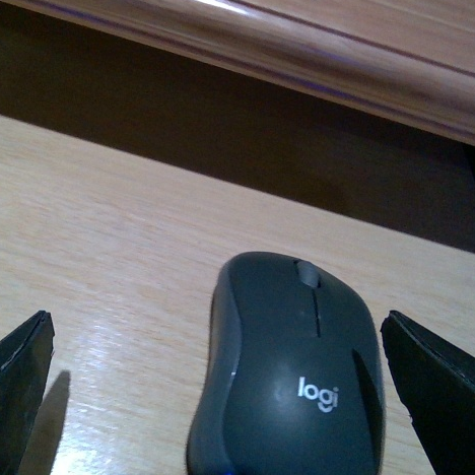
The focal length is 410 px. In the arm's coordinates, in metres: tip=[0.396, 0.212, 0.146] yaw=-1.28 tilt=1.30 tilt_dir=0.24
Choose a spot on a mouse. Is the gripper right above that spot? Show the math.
Mouse: at (291, 384)
Where the gripper would land: (179, 398)
Gap right in the picture ≈ 0.024 m
Gap up in the picture ≈ -0.008 m, ignoring height (the point only appears above the landing spot because of the viewpoint)
Picture right, in the arm's axes = (cos(yaw), sin(yaw)) = (cos(-1.28), sin(-1.28)) = (0.287, -0.958)
Picture up, in the arm's axes = (-sin(yaw), cos(yaw)) = (0.958, 0.287)
Move = gap right × picture right + gap up × picture up = 0.024 × (0.287, -0.958) + (-0.008) × (0.958, 0.287) = (-0.001, -0.025) m
Target = tip + move = (0.396, 0.212) + (-0.001, -0.025) = (0.395, 0.187) m
Distance to move = √((-0.001)² + (-0.025)²) = 0.025 m
Lined up (within 0.02 m)? 0.025 ≥ 0.02, so no
